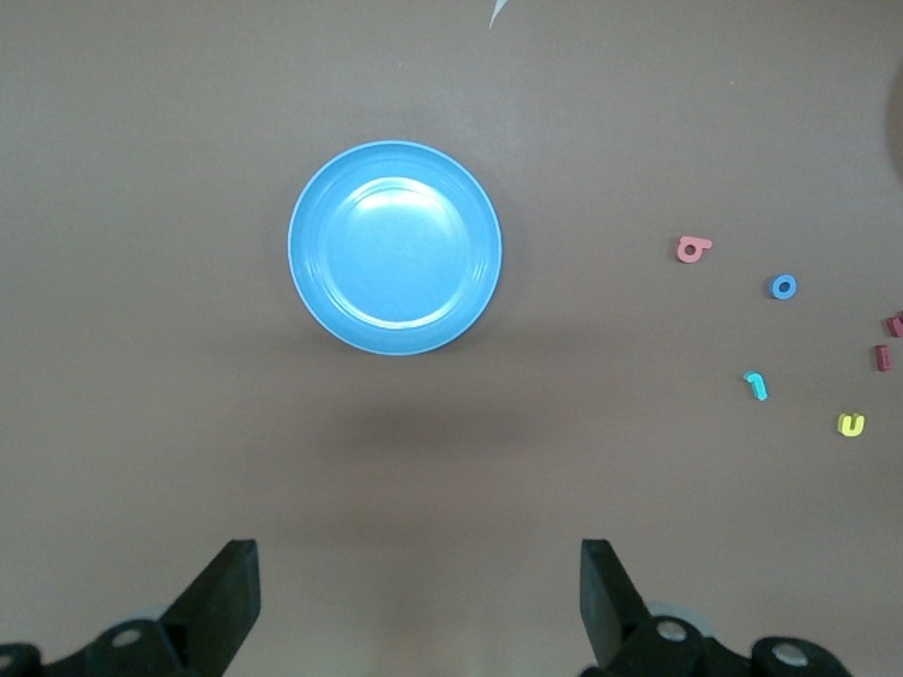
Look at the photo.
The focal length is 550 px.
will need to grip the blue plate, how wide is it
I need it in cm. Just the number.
19.7

